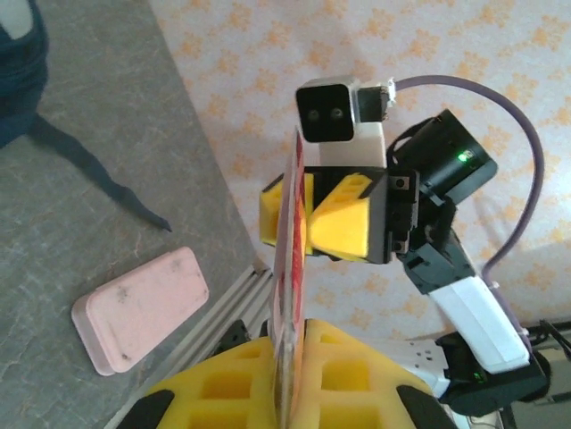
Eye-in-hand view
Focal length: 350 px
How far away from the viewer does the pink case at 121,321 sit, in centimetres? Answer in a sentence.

It's roughly 37.5 cm from the lens.

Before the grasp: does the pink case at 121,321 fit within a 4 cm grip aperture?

nope

